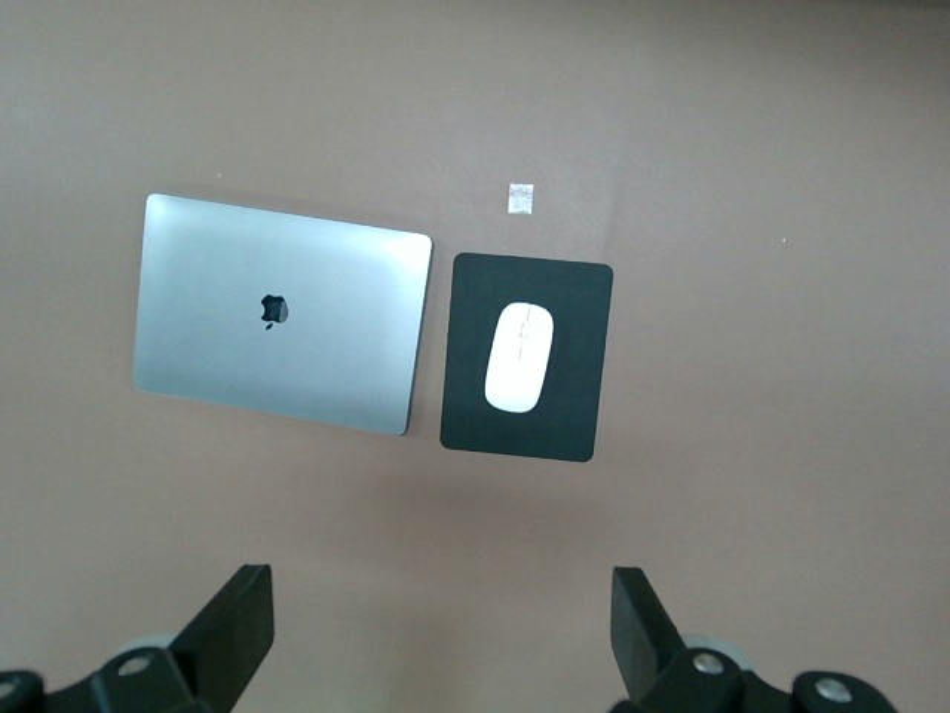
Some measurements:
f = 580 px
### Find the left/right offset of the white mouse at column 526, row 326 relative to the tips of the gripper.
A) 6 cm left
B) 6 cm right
B

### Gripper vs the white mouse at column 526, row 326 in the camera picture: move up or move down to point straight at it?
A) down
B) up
B

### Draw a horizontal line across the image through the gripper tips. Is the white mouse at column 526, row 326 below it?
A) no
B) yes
A

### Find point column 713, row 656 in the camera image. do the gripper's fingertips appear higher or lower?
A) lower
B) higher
B

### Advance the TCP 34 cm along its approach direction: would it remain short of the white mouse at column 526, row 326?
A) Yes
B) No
A

